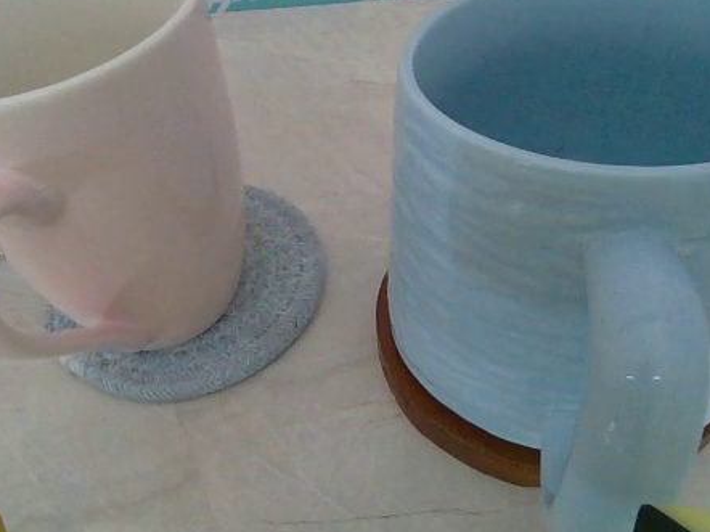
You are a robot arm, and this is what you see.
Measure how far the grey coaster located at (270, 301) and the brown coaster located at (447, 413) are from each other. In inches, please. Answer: 3.0
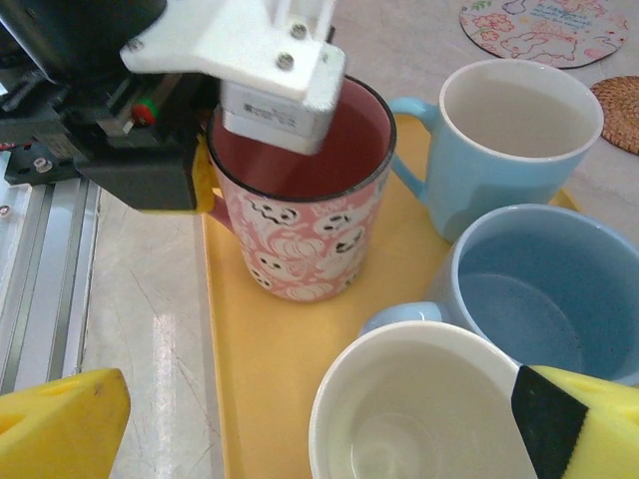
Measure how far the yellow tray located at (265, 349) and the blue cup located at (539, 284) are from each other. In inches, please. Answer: 7.0
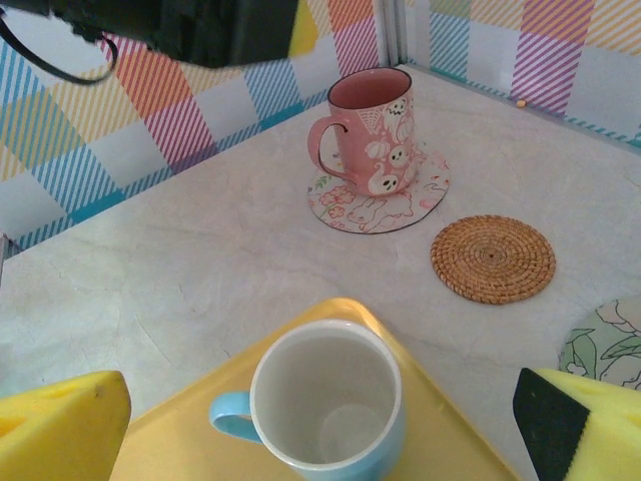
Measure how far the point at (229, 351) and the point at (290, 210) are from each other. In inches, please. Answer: 7.5
